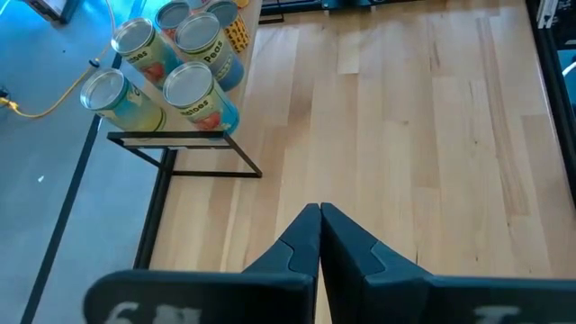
Q1. What does the small can at (111,97) measure across?
(A) 2.4 in (B) 4.5 in (C) 8.6 in
A1. A

